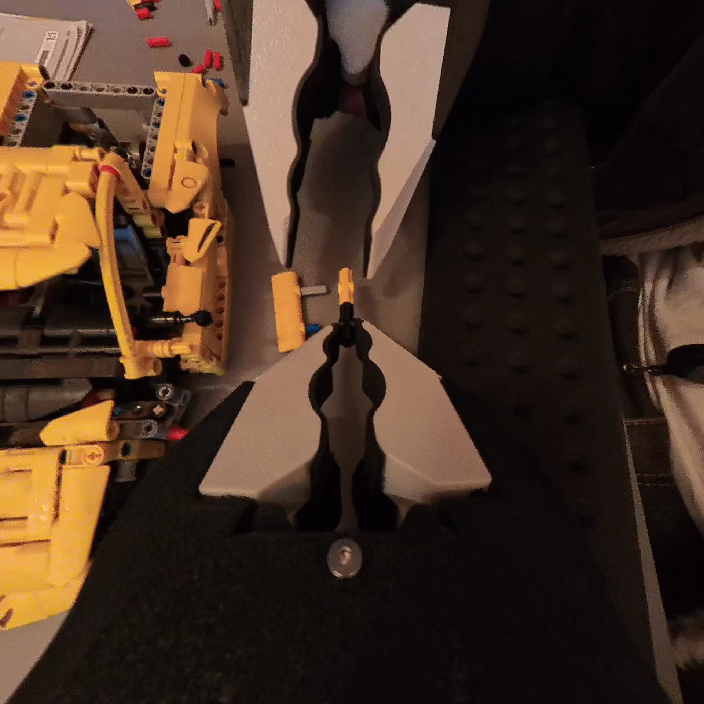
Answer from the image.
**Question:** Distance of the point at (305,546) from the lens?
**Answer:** About 51 millimeters

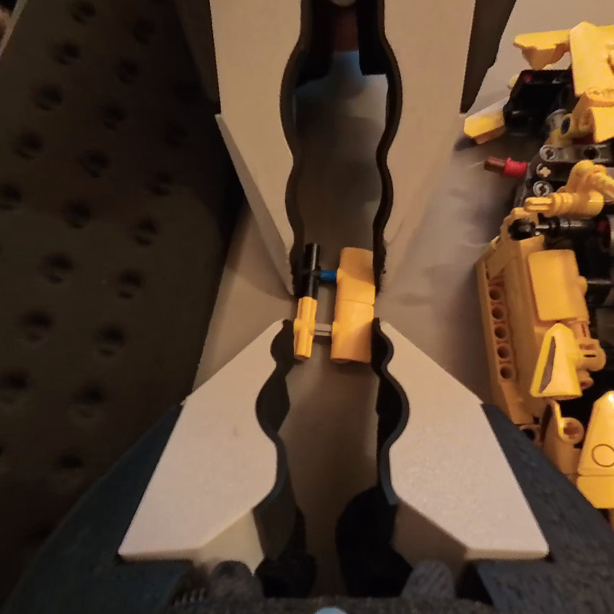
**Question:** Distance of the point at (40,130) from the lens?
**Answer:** About 165 millimeters

